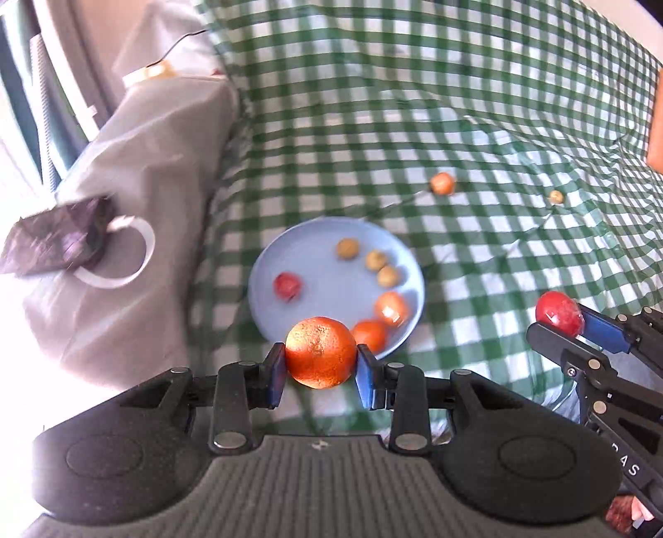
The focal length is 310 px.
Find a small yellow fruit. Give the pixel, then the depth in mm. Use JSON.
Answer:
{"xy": [555, 197], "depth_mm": 455}

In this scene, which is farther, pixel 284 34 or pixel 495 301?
pixel 284 34

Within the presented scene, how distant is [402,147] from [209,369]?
1.605ft

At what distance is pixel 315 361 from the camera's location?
12.7cm

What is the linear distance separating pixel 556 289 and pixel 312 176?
42.6 cm

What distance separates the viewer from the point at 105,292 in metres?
0.211

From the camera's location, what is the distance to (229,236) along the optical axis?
0.416m

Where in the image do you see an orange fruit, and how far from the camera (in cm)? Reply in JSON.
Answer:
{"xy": [442, 183], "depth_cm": 45.0}

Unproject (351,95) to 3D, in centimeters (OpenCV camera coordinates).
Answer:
(6.0, -37.2, 55.9)

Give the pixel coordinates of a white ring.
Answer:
(141, 257)

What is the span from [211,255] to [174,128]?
17.6cm

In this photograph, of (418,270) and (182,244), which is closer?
(182,244)

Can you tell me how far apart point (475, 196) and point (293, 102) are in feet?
1.317

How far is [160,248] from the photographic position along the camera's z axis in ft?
0.872

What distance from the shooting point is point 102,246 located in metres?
0.210

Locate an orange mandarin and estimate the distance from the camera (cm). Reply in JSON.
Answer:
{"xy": [320, 352], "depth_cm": 12.8}

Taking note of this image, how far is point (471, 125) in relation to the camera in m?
0.533

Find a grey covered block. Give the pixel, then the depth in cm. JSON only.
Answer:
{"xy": [137, 186], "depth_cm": 27.1}

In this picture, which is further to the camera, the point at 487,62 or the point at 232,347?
the point at 487,62

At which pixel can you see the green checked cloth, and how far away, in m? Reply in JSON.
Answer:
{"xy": [477, 104], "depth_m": 0.567}

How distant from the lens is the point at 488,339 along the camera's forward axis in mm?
330

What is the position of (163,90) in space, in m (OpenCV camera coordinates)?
(-0.247, -0.288, 0.369)

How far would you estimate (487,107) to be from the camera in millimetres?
569
